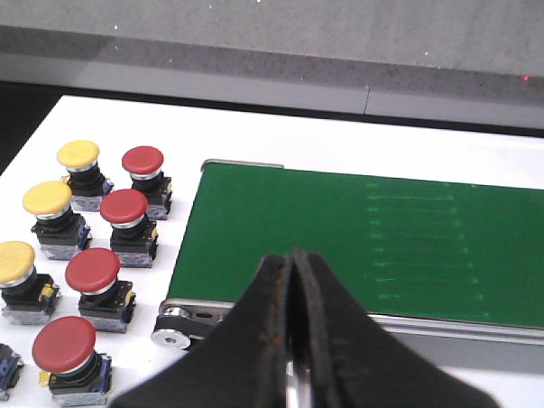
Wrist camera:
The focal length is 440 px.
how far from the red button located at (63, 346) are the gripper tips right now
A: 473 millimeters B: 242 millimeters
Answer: B
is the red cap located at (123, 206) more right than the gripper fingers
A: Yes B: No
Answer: B
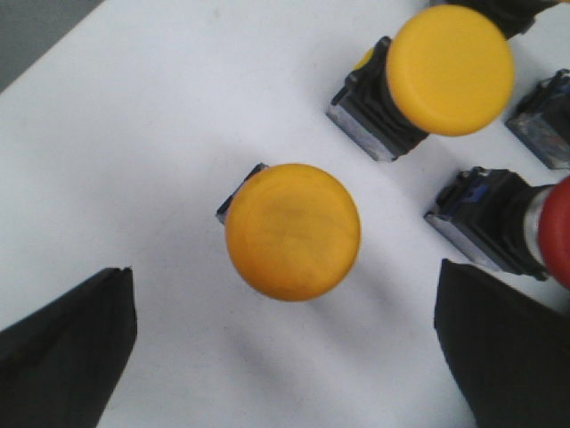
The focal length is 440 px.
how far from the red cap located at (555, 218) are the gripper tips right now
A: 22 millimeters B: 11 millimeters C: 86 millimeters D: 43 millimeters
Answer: C
